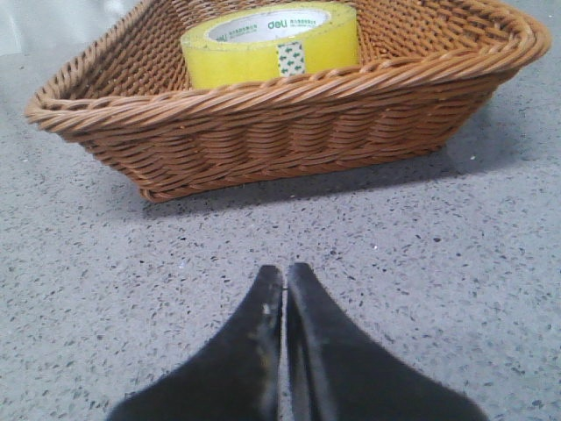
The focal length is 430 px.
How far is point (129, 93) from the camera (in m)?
0.286
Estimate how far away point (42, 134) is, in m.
0.342
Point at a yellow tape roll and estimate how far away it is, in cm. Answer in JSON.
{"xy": [266, 43], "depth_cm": 23.7}
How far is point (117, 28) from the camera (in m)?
0.317
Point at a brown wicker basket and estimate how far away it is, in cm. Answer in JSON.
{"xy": [435, 57], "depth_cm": 18.3}
